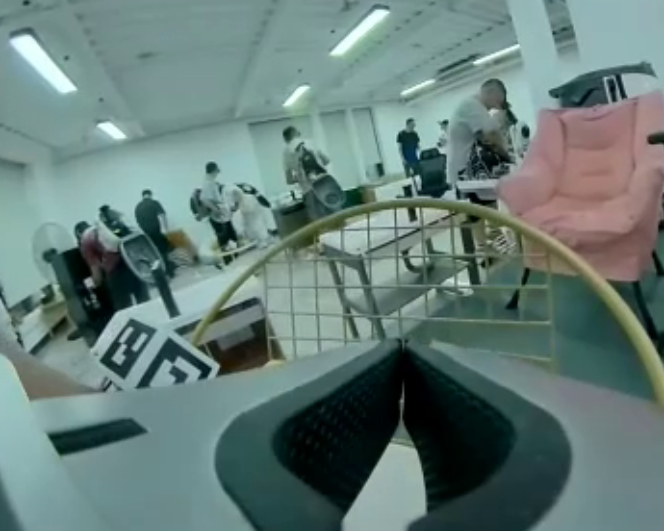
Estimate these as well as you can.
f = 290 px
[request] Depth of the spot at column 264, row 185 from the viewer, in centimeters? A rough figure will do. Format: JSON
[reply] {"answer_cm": 525}
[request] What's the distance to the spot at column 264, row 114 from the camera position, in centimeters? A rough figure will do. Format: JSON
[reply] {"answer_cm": 495}
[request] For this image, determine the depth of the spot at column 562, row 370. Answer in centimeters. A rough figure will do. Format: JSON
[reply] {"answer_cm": 79}
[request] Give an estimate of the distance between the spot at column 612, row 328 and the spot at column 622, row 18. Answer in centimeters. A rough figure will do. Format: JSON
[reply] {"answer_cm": 292}
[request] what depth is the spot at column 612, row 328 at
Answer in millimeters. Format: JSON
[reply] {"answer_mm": 793}
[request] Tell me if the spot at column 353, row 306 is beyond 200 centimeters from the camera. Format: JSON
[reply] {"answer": false}
